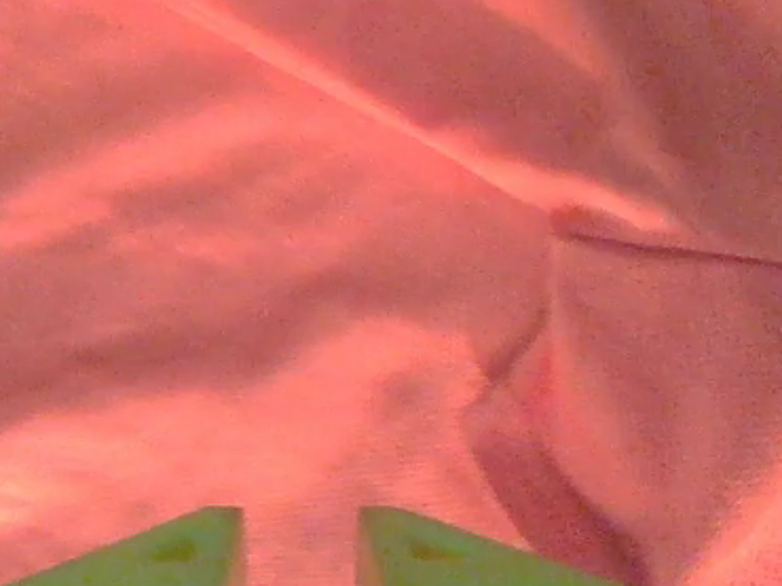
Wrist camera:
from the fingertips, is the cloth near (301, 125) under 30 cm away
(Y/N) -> Y
